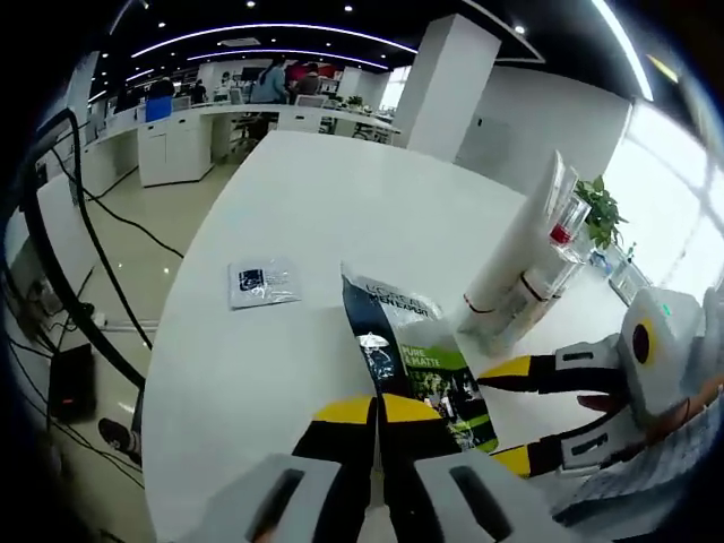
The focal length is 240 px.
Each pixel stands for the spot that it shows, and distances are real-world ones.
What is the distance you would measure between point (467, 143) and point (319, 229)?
3.29 meters

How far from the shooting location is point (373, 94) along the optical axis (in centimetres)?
387.4

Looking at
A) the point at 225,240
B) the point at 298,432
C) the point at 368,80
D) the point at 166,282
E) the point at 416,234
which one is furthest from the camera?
the point at 368,80

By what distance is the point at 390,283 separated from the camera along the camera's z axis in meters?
0.24

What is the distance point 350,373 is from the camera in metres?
0.16

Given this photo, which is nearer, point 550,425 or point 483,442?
point 483,442

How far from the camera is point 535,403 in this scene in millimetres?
177

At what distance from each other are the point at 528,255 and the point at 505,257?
20 mm

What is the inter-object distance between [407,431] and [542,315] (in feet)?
0.58

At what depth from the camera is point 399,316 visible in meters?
0.17

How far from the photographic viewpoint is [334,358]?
0.17 meters

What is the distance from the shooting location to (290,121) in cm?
153.5

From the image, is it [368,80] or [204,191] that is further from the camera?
[368,80]

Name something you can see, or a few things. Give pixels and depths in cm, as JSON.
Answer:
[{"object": "white table", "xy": [339, 204], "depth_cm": 34.5}, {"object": "black-and-green sachet", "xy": [416, 364], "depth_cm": 14.9}, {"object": "small flat sachet", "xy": [263, 282], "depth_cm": 19.8}]

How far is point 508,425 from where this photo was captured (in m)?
0.16

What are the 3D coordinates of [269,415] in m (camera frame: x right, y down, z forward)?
(-0.064, 0.081, 0.124)

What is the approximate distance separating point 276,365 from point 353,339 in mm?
63

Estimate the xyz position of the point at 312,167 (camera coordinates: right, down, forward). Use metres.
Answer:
(-0.125, -0.246, 0.443)
